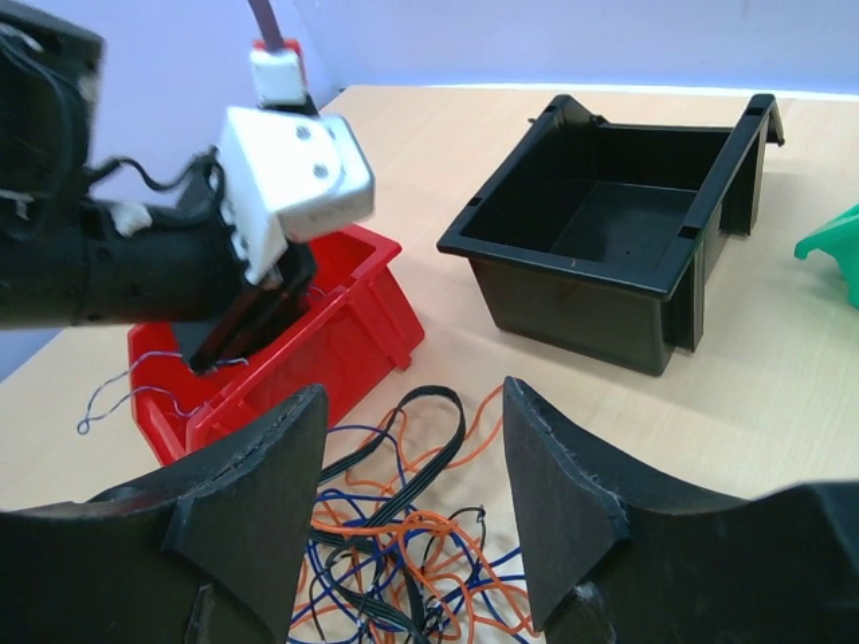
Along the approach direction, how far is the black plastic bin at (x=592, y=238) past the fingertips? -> about 7.3 inches
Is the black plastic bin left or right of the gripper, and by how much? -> 4.4 inches right
